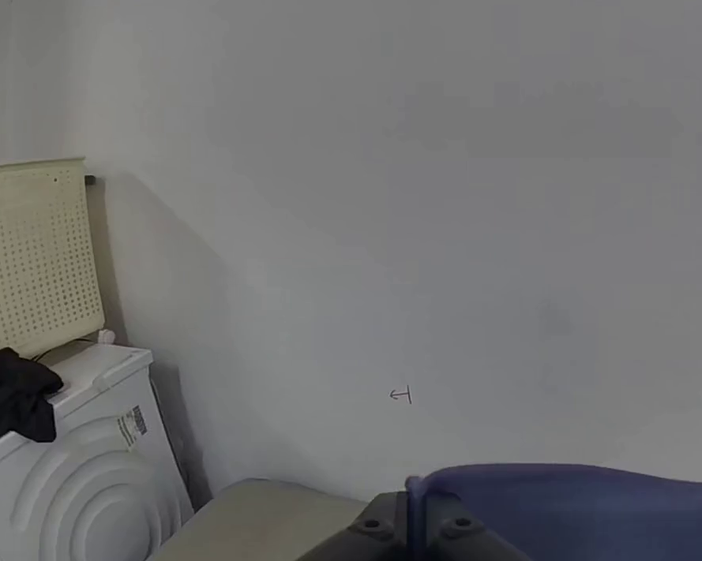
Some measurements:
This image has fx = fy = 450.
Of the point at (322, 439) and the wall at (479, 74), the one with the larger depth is the point at (322, 439).
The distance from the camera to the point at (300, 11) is 79 cm.
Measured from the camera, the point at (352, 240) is 85 cm away.
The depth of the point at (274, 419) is 103 cm.
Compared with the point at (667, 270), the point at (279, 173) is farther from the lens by 26 cm.
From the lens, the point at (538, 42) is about 63 cm away.
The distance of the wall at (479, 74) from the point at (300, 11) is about 38 cm.
